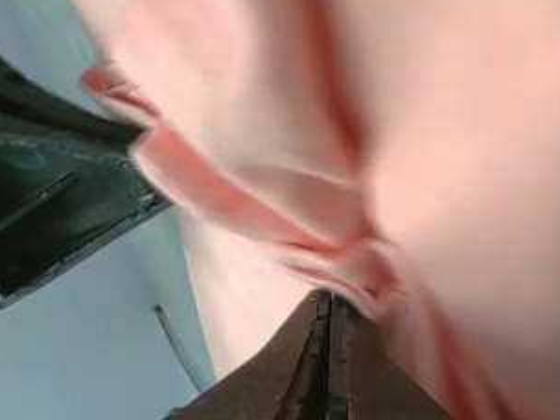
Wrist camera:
If you measured straight from the spot at (x=39, y=419) to the spot at (x=406, y=266) with a ruler, what would you get? (Unit: centimeters) -> about 88.4 cm
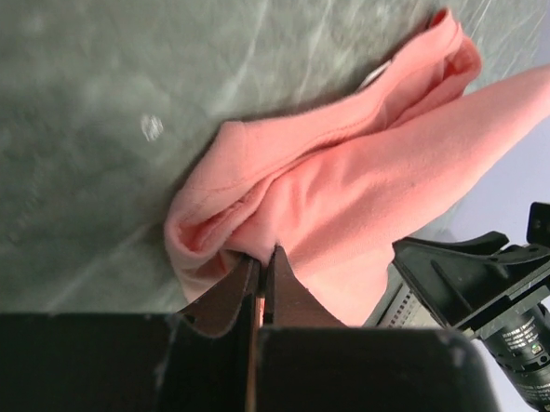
If you measured straight from the spot at (x=516, y=309) to the spot at (x=273, y=199) with a ruler, what would you get? (Unit: centimeters) -> about 24.6 cm
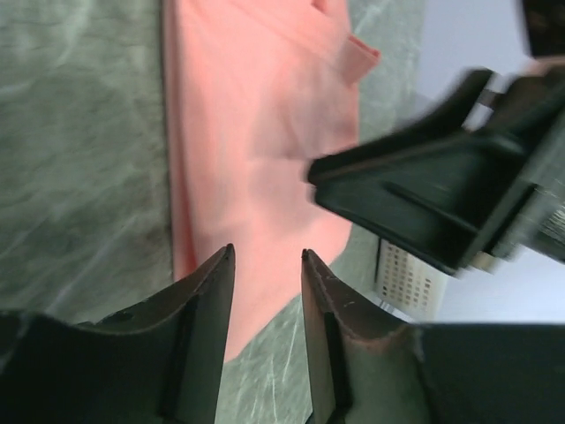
If you measured straight from the spot at (x=83, y=230) to the spot at (x=113, y=244) with a ruler, what would you get? (Unit: centimeters) -> about 1.6 cm
